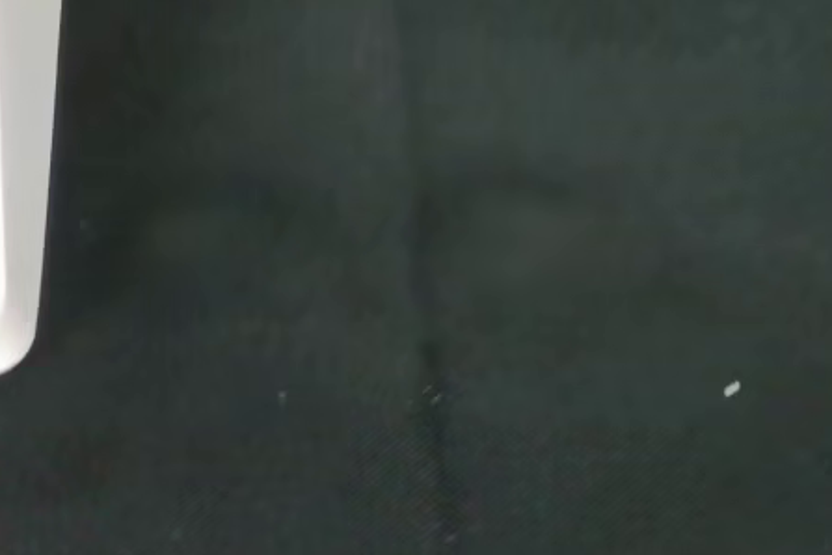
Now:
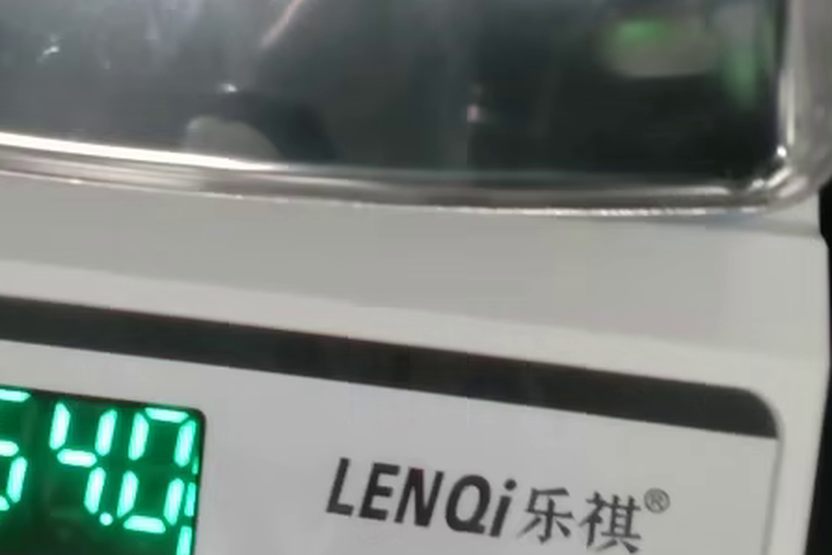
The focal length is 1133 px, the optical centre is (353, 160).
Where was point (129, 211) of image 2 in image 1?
out of view
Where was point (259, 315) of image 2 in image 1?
out of view
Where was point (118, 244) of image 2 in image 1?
out of view
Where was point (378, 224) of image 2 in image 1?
out of view
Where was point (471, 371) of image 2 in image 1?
out of view
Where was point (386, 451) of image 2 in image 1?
out of view
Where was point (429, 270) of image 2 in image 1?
out of view
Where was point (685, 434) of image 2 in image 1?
out of view
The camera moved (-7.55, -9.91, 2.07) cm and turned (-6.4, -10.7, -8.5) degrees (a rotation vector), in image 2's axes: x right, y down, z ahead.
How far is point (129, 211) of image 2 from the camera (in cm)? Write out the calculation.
Same point in image 1: out of view, so can't triangulate
Estimated depth ≈ 16.9 cm
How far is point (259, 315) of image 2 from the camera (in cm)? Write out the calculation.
Same point in image 1: out of view, so can't triangulate
Estimated depth ≈ 16.4 cm
